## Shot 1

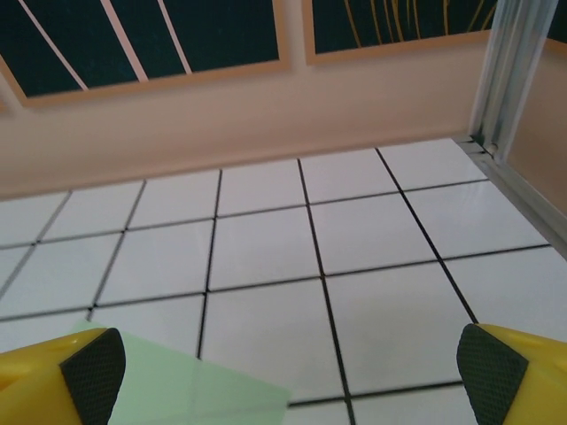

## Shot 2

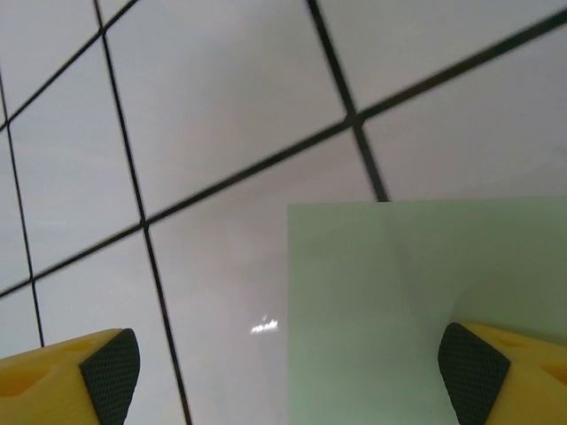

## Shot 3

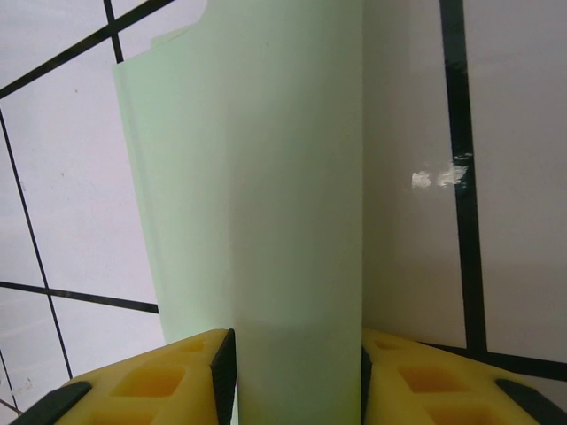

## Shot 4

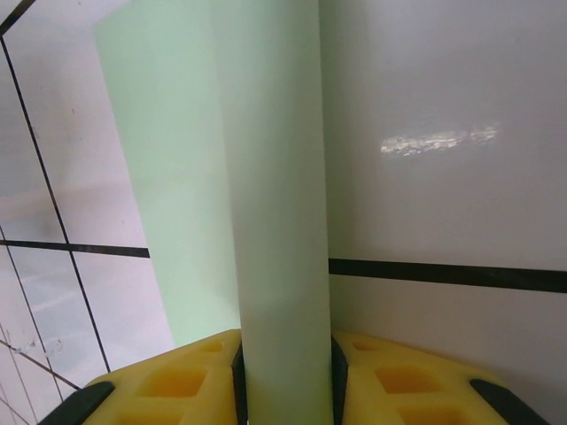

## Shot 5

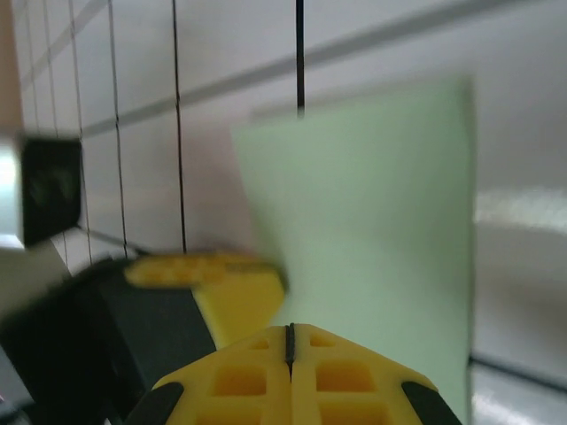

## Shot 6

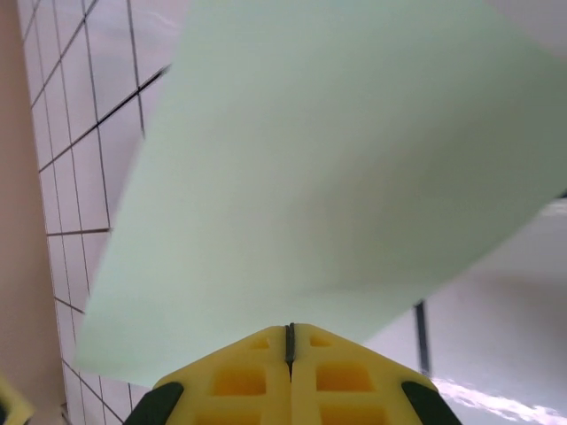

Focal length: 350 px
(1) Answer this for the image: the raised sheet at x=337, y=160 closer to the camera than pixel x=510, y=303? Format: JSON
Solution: {"result": false}
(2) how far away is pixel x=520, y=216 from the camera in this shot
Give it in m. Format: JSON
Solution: {"result_m": 0.093}
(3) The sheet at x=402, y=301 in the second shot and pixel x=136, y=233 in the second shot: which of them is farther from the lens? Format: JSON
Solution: {"result": "pixel x=136, y=233 in the second shot"}
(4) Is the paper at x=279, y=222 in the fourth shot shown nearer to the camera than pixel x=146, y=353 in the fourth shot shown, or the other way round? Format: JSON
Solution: {"result": "paper at x=279, y=222 in the fourth shot shown"}
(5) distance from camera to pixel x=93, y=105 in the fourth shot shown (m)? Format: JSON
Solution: {"result_m": 0.125}
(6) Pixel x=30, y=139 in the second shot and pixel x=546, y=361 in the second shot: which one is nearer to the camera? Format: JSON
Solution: {"result": "pixel x=546, y=361 in the second shot"}
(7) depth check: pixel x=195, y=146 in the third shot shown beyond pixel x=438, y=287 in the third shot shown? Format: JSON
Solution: {"result": true}
